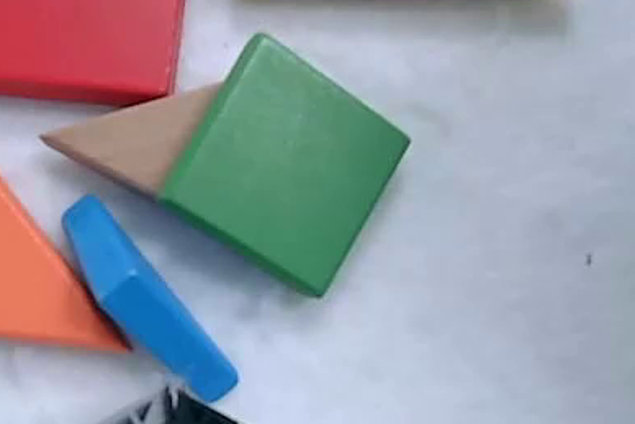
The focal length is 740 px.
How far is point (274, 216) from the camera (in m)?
0.132
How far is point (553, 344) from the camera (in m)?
0.139
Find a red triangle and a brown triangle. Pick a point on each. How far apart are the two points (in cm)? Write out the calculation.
Red triangle: at (46, 4), depth: about 14.7 cm
Brown triangle: at (123, 144), depth: about 14.0 cm
Difference across the image: about 3.3 cm
Depth difference = 14.7 - 14.0 = 0.7 cm
Distance = sqrt(difference across the image^2 + depth difference^2) = sqrt(3.3^2 + 0.7^2) = 3.4 cm
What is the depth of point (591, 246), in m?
0.141
